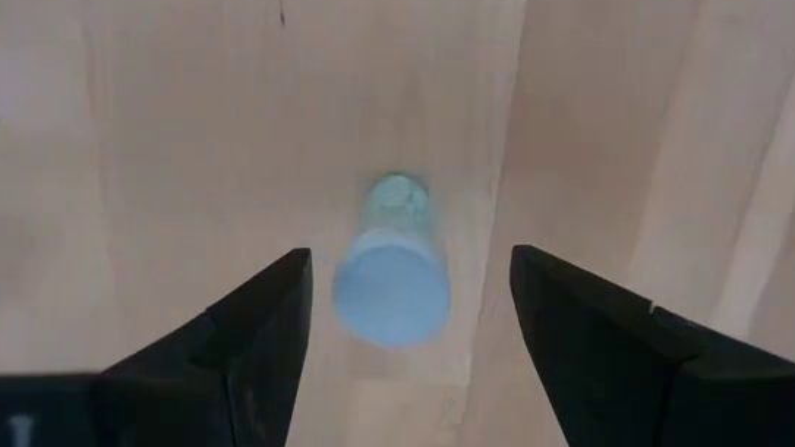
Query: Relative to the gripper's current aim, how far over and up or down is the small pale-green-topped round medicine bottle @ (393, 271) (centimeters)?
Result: In the wrist camera view, aligning the jaws with the small pale-green-topped round medicine bottle @ (393, 271) takes a move of 0.5 centimetres left and 0.3 centimetres up.
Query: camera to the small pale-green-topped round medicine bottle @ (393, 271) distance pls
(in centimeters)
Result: The camera sees the small pale-green-topped round medicine bottle @ (393, 271) at a depth of 10.3 centimetres.
